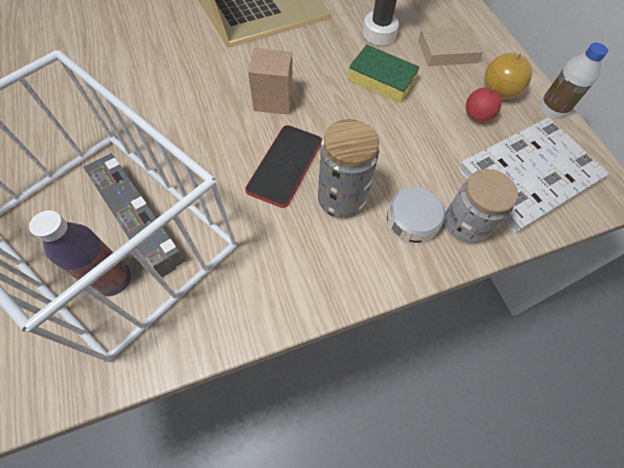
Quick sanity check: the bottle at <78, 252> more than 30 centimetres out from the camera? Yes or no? yes
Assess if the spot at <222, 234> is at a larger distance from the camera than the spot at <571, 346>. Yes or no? no
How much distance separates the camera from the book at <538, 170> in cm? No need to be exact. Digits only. 65
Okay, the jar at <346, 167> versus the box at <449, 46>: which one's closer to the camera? jar
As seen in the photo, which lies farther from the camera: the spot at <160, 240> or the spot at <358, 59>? spot at <358, 59>
